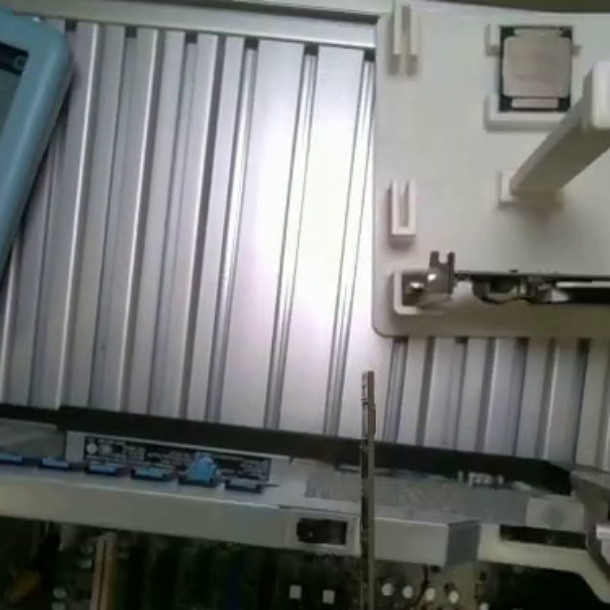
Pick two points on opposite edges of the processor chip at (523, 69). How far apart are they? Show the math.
True size ~ 4.5 cm
Endpoints: (498, 69), (571, 69)
Apparent size = 571 - 498 = 73 px
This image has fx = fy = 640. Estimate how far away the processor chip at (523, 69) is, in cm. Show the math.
Depth = focal length * true size / apparent size = 640 * 4.5 / 73 = 39.5 cm
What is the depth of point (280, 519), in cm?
25.3
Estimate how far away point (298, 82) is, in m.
0.419
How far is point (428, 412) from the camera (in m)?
0.423
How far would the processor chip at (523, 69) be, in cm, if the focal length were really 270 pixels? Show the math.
Depth = focal length * true size / apparent size = 270 * 4.5 / 73 = 16.6 cm
